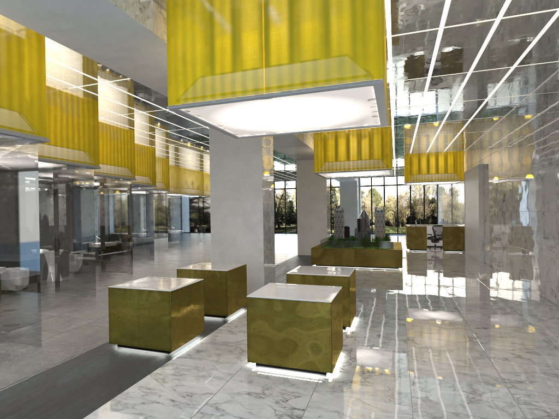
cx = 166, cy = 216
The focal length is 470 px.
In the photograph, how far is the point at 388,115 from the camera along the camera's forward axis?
16.7 m

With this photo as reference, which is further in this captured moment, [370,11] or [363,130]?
[363,130]

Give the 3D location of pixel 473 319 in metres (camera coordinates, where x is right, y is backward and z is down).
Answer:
(6.91, -10.50, 2.32)

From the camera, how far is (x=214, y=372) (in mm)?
7224

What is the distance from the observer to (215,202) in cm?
1405

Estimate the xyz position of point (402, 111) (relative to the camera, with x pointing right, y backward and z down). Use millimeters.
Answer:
(8151, -16043, -3638)

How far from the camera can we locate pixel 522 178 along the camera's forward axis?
1499 cm

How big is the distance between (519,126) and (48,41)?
49.5 feet

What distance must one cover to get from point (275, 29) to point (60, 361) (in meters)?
6.22

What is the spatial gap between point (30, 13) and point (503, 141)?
60.0 feet

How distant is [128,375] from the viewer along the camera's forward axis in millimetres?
7157

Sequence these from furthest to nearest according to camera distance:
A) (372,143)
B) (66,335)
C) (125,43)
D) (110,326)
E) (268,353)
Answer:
(372,143) → (66,335) → (110,326) → (125,43) → (268,353)

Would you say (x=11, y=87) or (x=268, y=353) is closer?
(x=268, y=353)

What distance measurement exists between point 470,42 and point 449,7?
215cm

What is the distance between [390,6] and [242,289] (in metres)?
6.86

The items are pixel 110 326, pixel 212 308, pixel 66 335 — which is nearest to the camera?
pixel 110 326

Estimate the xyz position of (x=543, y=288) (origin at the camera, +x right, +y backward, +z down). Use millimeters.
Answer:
(10478, -12953, 2011)

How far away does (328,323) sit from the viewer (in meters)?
6.86

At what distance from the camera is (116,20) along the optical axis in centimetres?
692

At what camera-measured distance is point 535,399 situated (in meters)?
6.08

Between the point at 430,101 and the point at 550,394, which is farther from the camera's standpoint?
the point at 430,101

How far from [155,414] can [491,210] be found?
20198 mm

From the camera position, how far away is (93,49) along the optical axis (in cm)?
812
